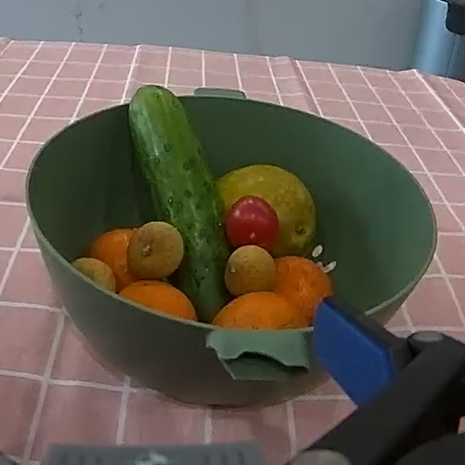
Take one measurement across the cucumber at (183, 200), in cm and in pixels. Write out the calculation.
True size ~ 3.2 cm
Endpoints: (154, 210), (216, 190)
Size in pixels = sqrt((216 - 154)**2 + (210 - 190)**2) = 65 px
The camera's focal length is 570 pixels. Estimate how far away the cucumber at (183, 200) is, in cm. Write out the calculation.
Distance from the camera = focal length * true size / size in pixels = 570 * 3.2 / 65 = 28.1 cm
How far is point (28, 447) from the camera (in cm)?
21.8
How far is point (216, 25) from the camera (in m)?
1.740
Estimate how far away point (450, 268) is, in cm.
33.3
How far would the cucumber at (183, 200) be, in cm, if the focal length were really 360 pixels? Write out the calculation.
Distance from the camera = focal length * true size / size in pixels = 360 * 3.2 / 65 = 17.7 cm
